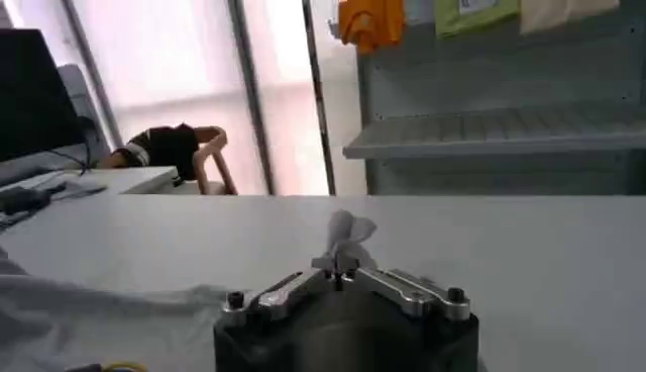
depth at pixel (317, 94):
94.4 centimetres.
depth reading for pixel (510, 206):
43.0 centimetres.
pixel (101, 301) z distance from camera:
33.4 centimetres.
